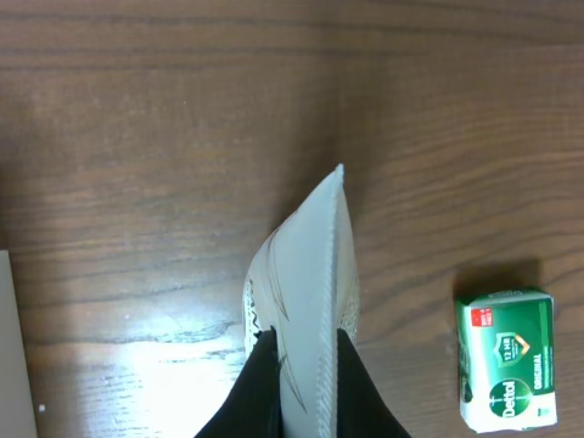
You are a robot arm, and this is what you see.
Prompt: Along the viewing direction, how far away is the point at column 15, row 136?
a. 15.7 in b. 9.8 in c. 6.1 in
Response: b. 9.8 in

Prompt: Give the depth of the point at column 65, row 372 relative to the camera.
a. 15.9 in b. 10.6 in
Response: b. 10.6 in

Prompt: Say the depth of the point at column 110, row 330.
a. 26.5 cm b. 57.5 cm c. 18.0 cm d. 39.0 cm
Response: a. 26.5 cm

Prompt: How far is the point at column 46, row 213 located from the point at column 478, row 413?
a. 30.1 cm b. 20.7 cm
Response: a. 30.1 cm

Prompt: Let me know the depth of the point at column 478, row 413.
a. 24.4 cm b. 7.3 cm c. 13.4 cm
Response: a. 24.4 cm

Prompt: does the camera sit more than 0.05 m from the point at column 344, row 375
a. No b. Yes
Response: b. Yes

